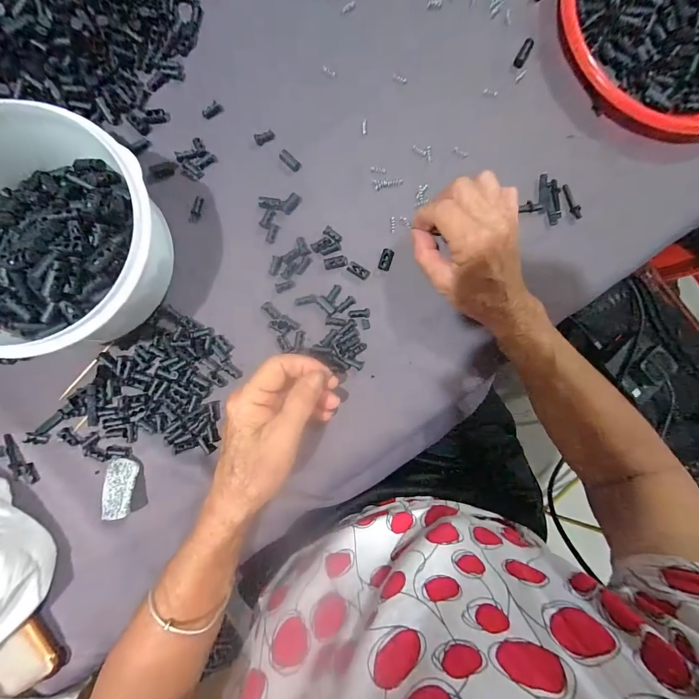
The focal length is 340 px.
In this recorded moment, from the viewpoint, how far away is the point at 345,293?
30.4cm

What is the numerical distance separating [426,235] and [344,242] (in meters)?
0.07

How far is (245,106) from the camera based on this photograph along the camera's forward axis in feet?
0.99

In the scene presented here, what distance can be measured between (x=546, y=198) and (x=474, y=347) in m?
0.16

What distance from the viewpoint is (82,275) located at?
0.23 m

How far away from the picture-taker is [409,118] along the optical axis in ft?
1.01

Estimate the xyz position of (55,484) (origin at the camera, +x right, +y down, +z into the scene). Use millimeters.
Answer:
(-239, 109, 276)

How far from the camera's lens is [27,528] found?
10.27 inches

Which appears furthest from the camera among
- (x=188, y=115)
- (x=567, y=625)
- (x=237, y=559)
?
(x=188, y=115)

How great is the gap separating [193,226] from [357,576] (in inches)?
12.85

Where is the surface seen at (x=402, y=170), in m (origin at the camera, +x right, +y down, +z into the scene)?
(0.048, -0.163, 0.309)

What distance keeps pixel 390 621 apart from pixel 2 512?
0.960 ft

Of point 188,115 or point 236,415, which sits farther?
point 188,115

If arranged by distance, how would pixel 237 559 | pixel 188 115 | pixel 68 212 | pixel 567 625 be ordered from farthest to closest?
pixel 188 115 > pixel 237 559 > pixel 68 212 > pixel 567 625

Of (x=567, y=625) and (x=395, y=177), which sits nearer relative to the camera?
(x=567, y=625)

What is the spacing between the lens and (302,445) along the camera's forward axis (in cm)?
28.3

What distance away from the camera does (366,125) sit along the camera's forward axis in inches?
12.13

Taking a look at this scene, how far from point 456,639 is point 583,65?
460 mm

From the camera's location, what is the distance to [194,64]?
0.979ft

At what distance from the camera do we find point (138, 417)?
11.09 inches

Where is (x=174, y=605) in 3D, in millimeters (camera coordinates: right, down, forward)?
(-119, 173, 231)

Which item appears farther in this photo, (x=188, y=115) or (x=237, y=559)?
(x=188, y=115)

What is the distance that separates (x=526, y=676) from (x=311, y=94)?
438 mm
